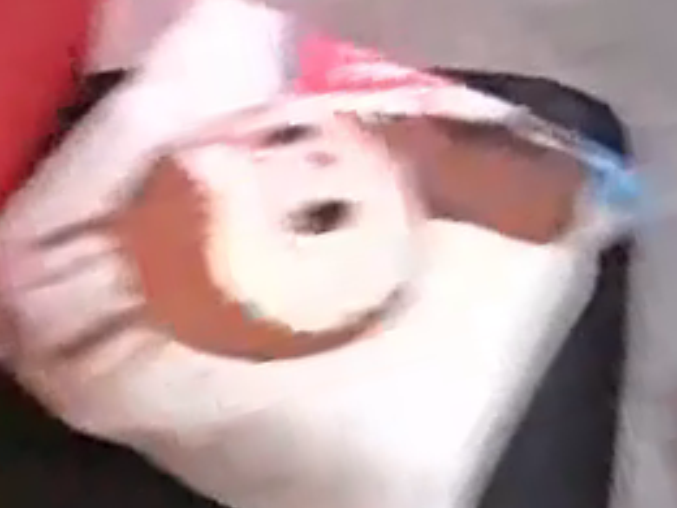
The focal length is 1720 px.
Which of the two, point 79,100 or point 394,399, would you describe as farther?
point 79,100

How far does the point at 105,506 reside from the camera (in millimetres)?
1140

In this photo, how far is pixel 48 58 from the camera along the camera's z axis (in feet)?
4.101

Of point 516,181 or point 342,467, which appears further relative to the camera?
point 516,181

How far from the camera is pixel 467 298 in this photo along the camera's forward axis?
3.818ft

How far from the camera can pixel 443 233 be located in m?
1.181

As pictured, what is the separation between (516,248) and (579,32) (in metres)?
1.347

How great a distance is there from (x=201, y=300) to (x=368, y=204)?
5.25 inches

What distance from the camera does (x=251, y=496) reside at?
1102 millimetres

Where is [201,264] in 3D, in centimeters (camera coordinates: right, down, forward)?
(-9.0, 0.7, 113.4)

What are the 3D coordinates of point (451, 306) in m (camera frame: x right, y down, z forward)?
(0.076, 0.035, 1.158)

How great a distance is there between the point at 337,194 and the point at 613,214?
201 millimetres

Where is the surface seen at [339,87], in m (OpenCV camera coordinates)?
(0.001, -0.121, 1.259)

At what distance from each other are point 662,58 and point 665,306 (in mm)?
361

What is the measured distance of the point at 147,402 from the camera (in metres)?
1.114

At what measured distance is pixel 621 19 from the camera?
2411 mm

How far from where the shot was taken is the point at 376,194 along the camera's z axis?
46.15 inches

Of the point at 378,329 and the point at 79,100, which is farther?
the point at 79,100

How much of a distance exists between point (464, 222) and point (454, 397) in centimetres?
12.7

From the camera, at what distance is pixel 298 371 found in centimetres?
111.4

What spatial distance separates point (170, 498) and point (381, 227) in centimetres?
22.8
